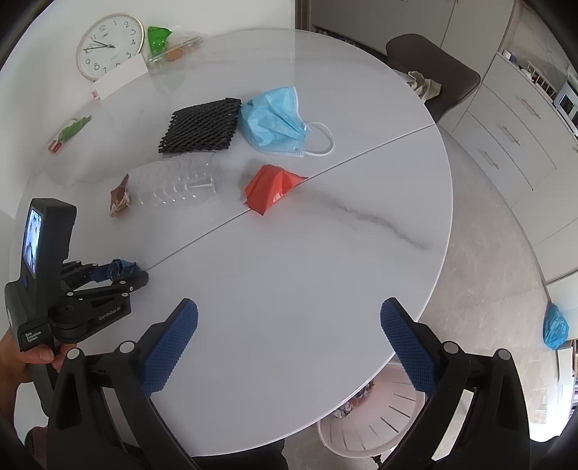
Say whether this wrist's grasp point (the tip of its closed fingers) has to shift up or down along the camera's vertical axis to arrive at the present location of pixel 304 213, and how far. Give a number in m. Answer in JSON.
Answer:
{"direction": "up", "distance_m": 0.065}

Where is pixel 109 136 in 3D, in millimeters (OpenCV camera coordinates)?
(-404, -229, 342)

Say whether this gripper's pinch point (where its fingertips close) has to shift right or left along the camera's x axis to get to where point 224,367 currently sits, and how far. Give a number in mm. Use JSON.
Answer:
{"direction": "left", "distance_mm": 66}

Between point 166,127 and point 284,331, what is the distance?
0.388 m

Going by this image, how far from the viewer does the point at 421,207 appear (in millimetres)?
261

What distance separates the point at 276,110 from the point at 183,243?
20.8cm

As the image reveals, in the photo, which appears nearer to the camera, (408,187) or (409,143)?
(408,187)

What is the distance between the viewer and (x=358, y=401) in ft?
1.730

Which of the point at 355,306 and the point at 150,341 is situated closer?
the point at 150,341

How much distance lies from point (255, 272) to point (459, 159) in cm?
183.0

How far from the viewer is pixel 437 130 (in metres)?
0.327

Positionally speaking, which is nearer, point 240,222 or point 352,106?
point 240,222

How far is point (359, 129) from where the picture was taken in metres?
0.315

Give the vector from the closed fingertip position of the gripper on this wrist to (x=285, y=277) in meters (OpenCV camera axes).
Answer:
(-0.004, 0.004, 0.101)

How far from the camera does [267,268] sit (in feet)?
0.768

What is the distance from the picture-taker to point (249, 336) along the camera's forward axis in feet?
0.682

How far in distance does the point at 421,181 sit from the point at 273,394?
1.092 feet

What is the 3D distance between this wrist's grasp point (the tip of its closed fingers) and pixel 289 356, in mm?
108

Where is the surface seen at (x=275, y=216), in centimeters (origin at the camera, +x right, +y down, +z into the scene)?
(-1.4, -2.6, 25.7)

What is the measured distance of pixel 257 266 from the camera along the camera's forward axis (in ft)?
0.771

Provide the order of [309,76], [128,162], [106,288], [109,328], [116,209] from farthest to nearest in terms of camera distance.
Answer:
[309,76], [128,162], [116,209], [109,328], [106,288]

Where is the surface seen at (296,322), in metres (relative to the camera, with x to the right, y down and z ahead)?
(0.008, 0.085, 0.213)

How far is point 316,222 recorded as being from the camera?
253 millimetres

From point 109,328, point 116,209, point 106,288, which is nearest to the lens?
point 106,288

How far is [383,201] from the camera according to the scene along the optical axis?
0.865ft

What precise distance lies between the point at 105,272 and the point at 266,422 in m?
0.245

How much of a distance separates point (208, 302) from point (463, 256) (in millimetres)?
1352
